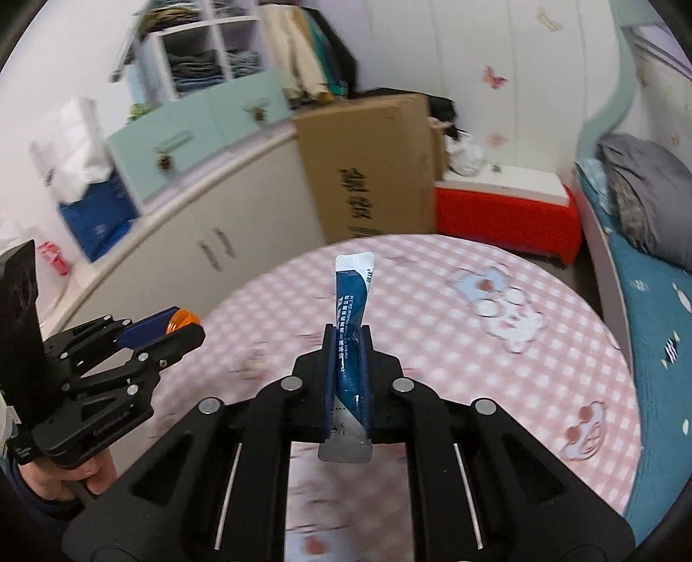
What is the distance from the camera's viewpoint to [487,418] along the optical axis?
60mm

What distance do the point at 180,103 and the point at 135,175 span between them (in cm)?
27.1

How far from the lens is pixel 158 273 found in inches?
24.42

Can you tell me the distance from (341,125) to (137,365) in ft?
2.963

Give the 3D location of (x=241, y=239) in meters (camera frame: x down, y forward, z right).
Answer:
(-0.094, 0.867, -0.366)

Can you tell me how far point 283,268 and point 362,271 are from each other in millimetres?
283

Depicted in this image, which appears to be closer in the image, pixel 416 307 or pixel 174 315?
pixel 174 315

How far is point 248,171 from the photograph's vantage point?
835mm

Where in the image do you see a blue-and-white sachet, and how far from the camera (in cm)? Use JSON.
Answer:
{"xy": [351, 303], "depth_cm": 12.8}

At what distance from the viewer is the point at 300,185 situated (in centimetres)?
106.3

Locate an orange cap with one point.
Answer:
(182, 319)

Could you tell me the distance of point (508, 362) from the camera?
0.701 feet

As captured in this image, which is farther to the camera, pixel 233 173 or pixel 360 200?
pixel 360 200

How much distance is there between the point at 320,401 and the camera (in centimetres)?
7.6

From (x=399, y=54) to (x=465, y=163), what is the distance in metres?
0.698

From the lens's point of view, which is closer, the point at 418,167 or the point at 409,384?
the point at 409,384

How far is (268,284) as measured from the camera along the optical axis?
0.379m

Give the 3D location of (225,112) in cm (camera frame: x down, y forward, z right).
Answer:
(-55.2, 76.5, -43.9)

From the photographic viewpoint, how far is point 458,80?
1.046 metres
